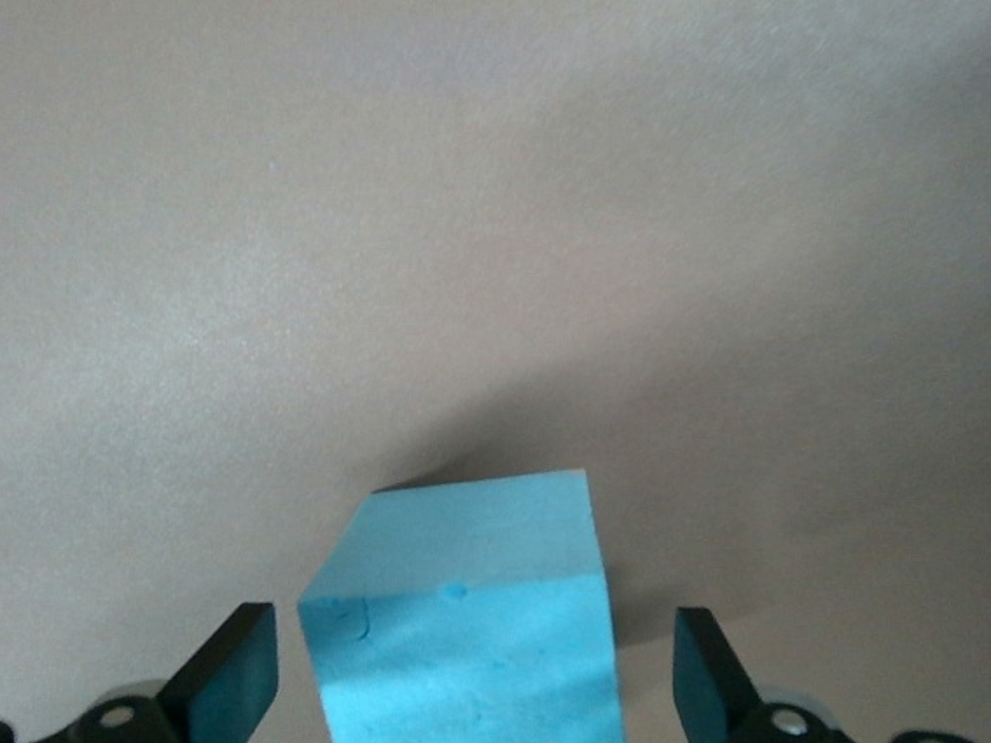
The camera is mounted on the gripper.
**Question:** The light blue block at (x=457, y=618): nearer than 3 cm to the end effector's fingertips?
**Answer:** No

